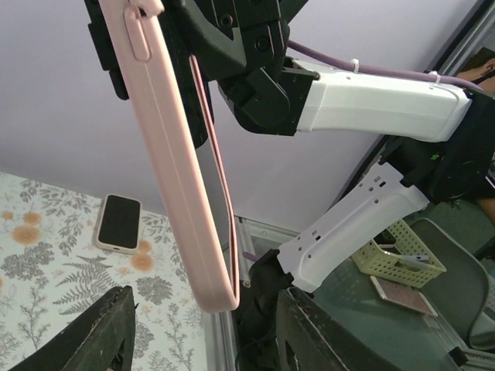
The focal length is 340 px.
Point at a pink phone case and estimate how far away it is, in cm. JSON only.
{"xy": [134, 27], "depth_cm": 7.3}
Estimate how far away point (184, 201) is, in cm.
8.9
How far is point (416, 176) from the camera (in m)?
0.378
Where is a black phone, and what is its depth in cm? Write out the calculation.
Pixel: (118, 226)
Opposite edges: (99, 220), (140, 227)
Span in the image = sqrt((140 - 99)^2 + (227 - 220)^2) = 42 px
Physical span ≈ 7.8 cm
Distance from the camera = focal length * physical span / span in the image = 340 * 7.8 / 42 = 63.1 cm
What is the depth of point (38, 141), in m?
0.677
